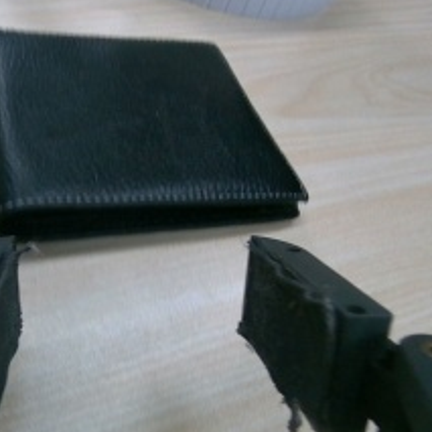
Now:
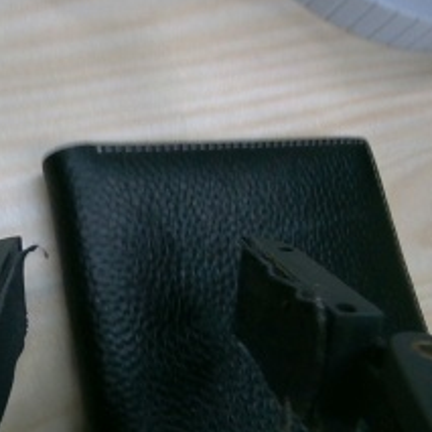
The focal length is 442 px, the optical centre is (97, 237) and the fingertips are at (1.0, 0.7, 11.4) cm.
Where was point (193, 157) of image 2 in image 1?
[80, 42]
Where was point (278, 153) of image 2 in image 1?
[149, 48]
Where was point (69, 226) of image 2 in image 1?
out of view
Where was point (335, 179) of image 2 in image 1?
[193, 67]
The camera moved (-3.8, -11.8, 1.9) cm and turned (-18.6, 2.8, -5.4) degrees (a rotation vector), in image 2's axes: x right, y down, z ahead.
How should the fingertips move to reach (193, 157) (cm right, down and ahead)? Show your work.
Same point in image 1: (80, 42)
Lens distortion: small
Corrected for the turn = (80, 42) rotated by (18.6, -2.8, 5.4) degrees = (82, -169)
Shift in y = -169 - 157 = -326 px
Pixels from centre = -169 - 237 = -406 px
Depth = (focal length * move down - pixels from centre * move ahead) / shift = (442 * (-11.8) - (-406) * 1.9) / (-326) = (-5215.6 - (-771.4)) / (-326) = -4444.2 / (-326) = 13.6 cm
Right of the camera = (x - centre x) * depth / focal length = (193 - 97) * 13.6 / 442 = 3.0 cm
Down from the camera = (y - centre y) * depth / focal length = (157 - 237) * 13.6 / 442 = -2.5 cm
From the fingertips = (right, down, depth) - fingertips = (3.0, -2.5, 13.6) - (1.0, 0.7, 11.4) = (2.0, -3.2, 2.2) cm
Between the fingers? no
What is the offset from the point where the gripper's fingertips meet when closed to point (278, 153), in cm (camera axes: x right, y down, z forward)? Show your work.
Same point in image 1: (149, 48)
Lens distortion: small
Corrected for the turn = (149, 48) rotated by (18.6, -2.8, 5.4) degrees = (166, -148)
Shift in y = -148 - 153 = -301 px
Pixels from centre = -148 - 237 = -385 px
Depth = (focal length * move down - pixels from centre * move ahead) / shift = (442 * (-11.8) - (-385) * 1.9) / (-301) = (-5215.6 - (-731.5)) / (-301) = -4484.1 / (-301) = 14.9 cm
Right of the camera = (x - centre x) * depth / focal length = (278 - 97) * 14.9 / 442 = 6.1 cm
Down from the camera = (y - centre y) * depth / focal length = (153 - 237) * 14.9 / 442 = -2.8 cm
From the fingertips = (right, down, depth) - fingertips = (6.1, -2.8, 14.9) - (1.0, 0.7, 11.4) = (5.1, -3.5, 3.5) cm
Between the fingers? no
